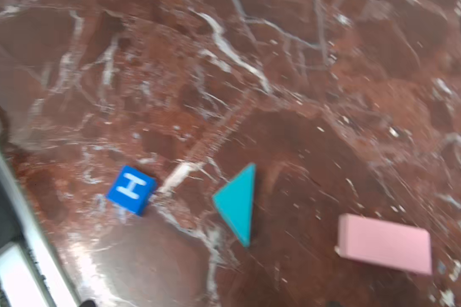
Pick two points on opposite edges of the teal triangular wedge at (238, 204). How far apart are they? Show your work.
Real span: about 2.9 cm
Opposite edges: (213, 203), (253, 205)
Apparent span = sqrt((253 - 213)^2 + (205 - 203)^2) = 40 px
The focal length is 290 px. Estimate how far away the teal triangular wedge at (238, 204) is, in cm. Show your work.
Distance = focal length * real span / apparent span = 290 * 2.9 / 40 = 21.0 cm
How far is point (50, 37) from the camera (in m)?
0.305
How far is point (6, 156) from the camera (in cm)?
26.1
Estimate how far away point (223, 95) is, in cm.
27.6
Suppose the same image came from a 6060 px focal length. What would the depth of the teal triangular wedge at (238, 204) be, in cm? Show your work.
Distance = focal length * real span / apparent span = 6060 * 2.9 / 40 = 439.4 cm
